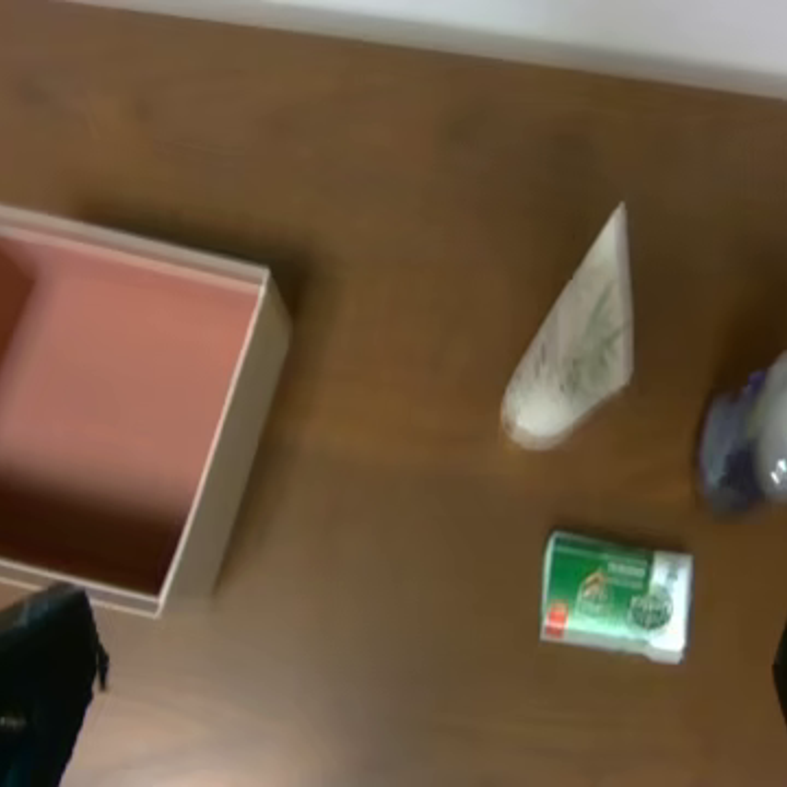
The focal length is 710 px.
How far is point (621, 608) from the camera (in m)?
0.422
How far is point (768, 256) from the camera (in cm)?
51.9
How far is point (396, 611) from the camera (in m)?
0.446
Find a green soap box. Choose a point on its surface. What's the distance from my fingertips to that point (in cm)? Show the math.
Where the fingertips would meet: pixel (424, 651), depth ≈ 9.5 cm
Green soap box: pixel (615, 597), depth ≈ 42.4 cm
Forward = object depth − fingertip depth = 42.4 − 9.5 = 32.9 cm
Right of the fingertips ≈ 11.3 cm
Down from the fingertips ≈ 8.9 cm
Straight-line distance = √(forward² + right² + down²) = √(32.9² + 11.3² + 8.9²) = 35.9 cm
